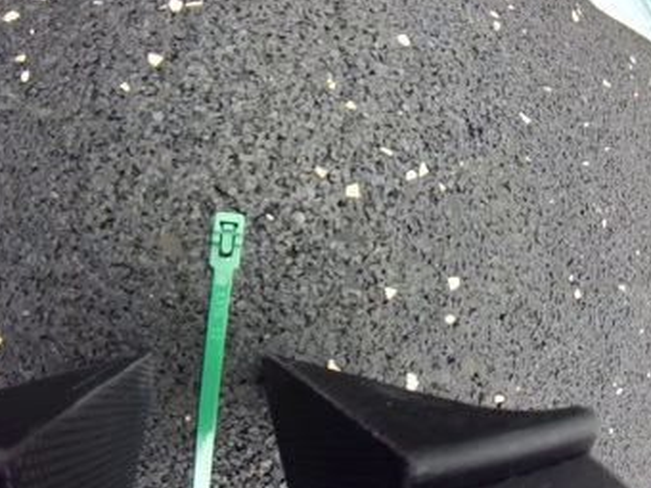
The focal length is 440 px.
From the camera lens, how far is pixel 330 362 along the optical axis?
120 mm

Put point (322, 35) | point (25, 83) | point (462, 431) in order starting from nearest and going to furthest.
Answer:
1. point (462, 431)
2. point (25, 83)
3. point (322, 35)

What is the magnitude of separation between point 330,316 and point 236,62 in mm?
79

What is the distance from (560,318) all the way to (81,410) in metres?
0.156

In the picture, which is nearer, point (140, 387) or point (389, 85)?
point (140, 387)

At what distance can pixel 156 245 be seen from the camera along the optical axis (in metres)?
0.109

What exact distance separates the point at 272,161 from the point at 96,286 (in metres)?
0.060

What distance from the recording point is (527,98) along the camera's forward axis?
0.152m

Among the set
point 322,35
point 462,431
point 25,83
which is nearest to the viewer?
point 462,431

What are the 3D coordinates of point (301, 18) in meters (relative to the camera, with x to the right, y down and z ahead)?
(-0.004, -0.073, 0.129)

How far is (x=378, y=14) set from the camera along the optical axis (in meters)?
0.137

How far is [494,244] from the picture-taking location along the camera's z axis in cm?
13.9

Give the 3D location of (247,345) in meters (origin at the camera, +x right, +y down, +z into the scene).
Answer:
(-0.020, 0.027, 0.114)

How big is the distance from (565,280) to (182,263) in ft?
0.447

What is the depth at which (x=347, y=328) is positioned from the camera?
12.2cm

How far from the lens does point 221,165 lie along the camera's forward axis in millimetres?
116

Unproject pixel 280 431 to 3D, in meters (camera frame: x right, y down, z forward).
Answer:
(-0.011, 0.054, 0.116)

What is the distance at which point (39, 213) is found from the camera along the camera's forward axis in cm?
10.1

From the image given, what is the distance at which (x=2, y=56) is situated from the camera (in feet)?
0.329

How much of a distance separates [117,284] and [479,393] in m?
0.117

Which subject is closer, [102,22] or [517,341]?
[102,22]

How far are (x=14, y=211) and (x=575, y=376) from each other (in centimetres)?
20.3

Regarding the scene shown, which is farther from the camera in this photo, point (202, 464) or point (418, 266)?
point (418, 266)
